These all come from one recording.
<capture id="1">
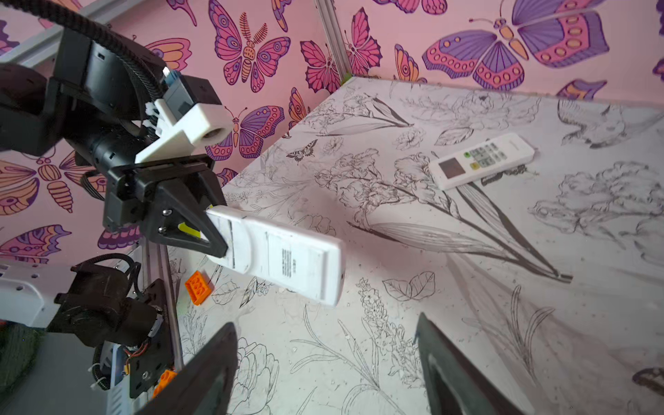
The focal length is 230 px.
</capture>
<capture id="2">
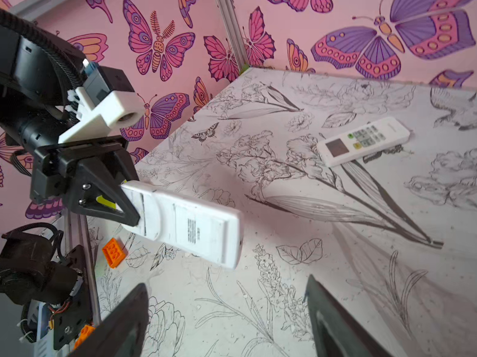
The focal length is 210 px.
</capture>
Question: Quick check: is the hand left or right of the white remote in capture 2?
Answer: Left

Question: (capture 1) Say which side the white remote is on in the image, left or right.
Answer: Right

